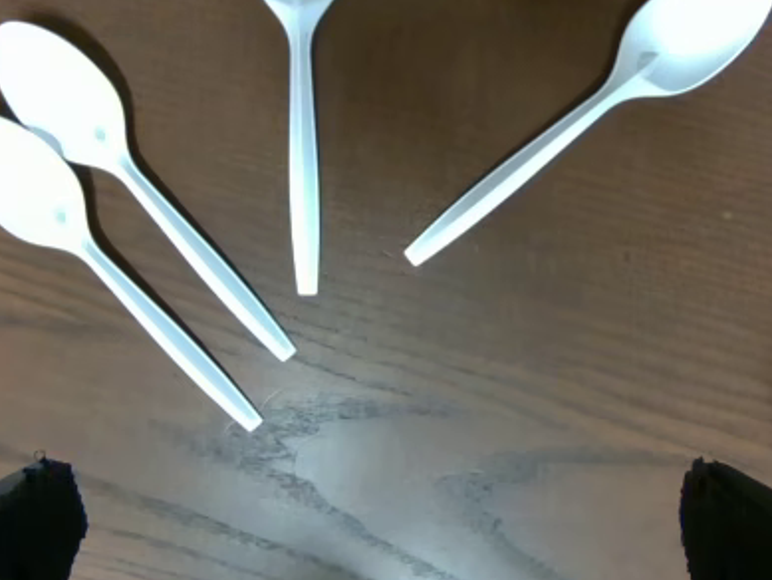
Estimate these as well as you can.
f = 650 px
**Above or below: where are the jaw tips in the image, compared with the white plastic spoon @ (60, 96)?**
Below.

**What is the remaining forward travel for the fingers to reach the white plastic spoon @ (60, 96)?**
18.4 cm.

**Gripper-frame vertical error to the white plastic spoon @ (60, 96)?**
Up 2.3 cm.

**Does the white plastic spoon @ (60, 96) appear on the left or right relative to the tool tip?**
Left.

